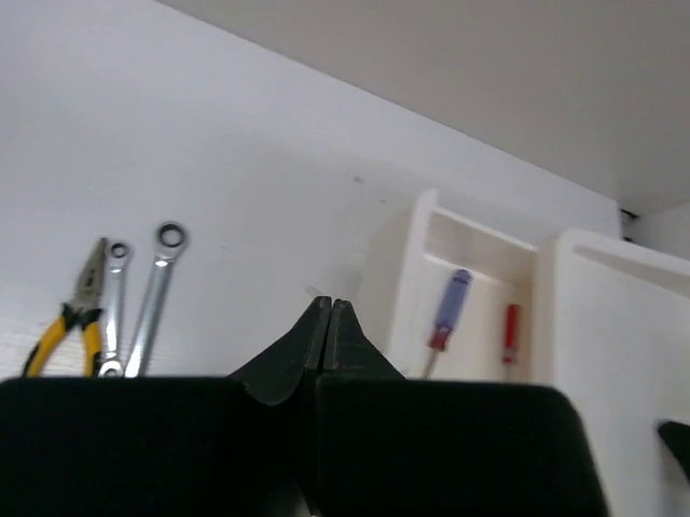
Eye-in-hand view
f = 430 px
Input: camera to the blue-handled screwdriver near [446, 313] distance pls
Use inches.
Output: 13.7in
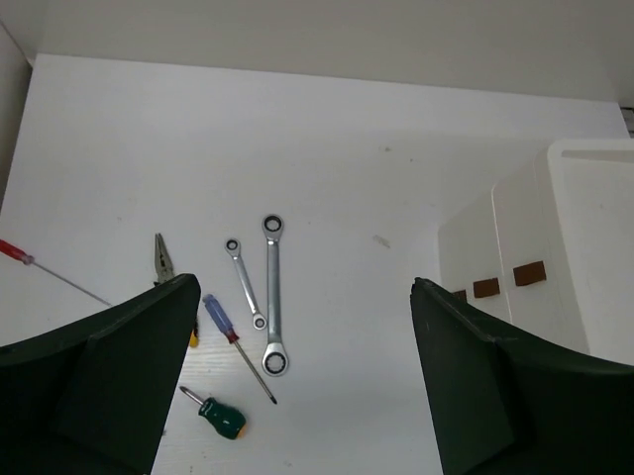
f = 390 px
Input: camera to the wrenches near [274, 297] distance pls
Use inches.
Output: 21.7in
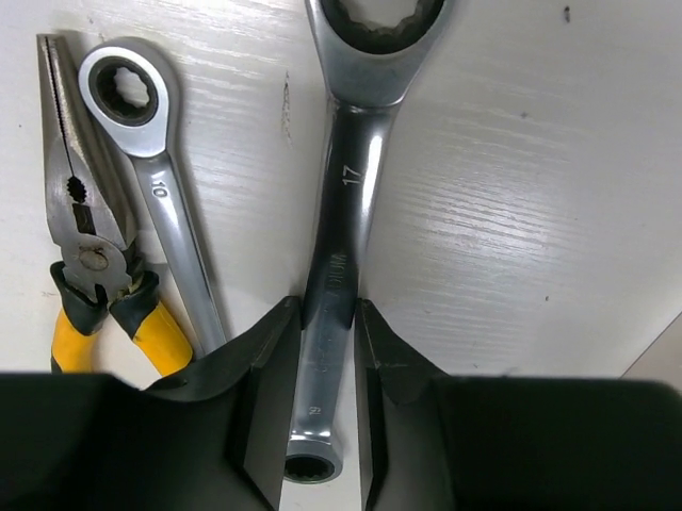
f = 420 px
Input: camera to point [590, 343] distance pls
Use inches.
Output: 6.3in
